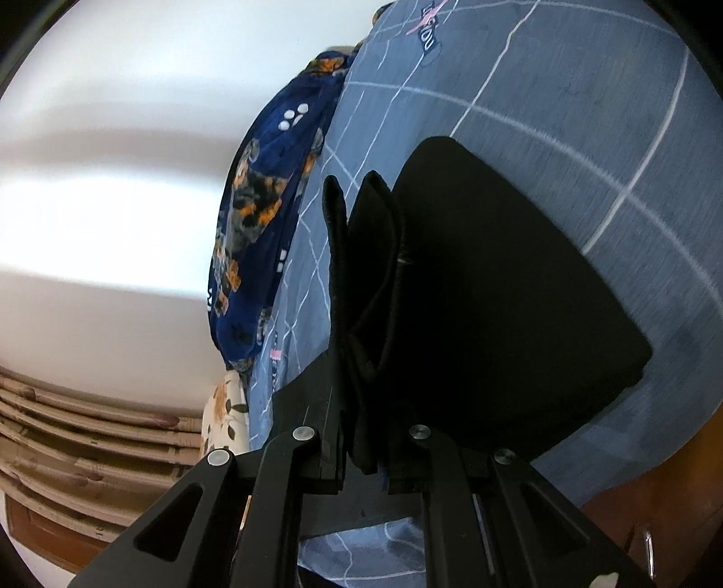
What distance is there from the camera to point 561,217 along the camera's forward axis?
106mm

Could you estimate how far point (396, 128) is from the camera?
239mm

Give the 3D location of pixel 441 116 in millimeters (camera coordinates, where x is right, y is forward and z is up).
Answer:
(65, 183, 155)

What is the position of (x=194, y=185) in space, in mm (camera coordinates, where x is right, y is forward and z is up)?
(-417, 549, 296)

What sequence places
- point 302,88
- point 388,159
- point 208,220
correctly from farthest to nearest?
point 208,220 > point 302,88 > point 388,159

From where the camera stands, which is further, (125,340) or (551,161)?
(125,340)

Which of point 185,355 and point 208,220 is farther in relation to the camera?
point 185,355

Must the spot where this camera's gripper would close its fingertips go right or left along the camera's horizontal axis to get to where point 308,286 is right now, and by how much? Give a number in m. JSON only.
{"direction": "left", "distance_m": 0.076}

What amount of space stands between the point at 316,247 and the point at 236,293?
0.938ft

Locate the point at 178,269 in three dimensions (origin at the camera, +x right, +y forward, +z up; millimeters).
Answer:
(-538, 678, 103)

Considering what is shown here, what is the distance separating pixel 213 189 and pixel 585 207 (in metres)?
0.72

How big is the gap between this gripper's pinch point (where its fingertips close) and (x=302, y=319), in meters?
0.27

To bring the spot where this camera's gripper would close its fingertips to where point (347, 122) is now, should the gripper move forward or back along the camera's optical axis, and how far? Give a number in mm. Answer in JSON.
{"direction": "forward", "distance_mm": 226}

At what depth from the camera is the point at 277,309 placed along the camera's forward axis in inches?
20.33

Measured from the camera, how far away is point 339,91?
41.9cm

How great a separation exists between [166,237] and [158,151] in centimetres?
24.3

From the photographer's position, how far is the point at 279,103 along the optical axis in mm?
440

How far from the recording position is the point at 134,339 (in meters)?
0.75

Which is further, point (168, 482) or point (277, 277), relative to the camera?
point (168, 482)

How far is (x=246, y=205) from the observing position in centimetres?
46.9

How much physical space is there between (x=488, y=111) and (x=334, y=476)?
21.7 centimetres

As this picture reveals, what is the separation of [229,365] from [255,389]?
0.609ft

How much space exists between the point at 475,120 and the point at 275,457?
0.722 feet

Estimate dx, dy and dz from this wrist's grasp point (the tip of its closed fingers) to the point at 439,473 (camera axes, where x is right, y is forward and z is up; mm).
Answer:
(18, -73, -5)

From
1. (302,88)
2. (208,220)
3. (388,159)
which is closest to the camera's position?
(388,159)

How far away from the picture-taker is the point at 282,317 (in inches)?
18.66

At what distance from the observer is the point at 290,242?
51.5cm
